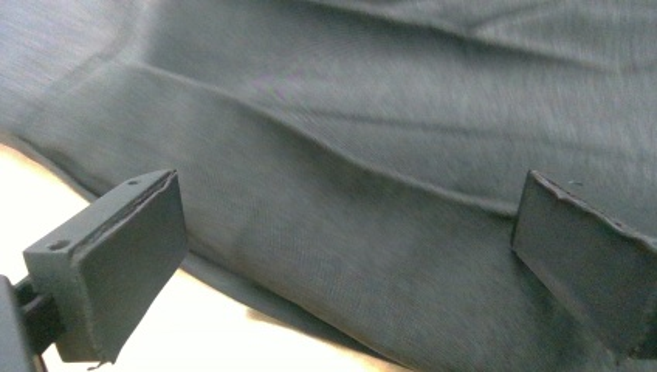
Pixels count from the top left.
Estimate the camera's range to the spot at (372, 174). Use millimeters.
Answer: 164 mm.
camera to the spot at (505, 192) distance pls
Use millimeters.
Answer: The camera is 157 mm from the spot at (505, 192).
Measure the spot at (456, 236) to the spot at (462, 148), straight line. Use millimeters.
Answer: Somewhere around 49 mm.
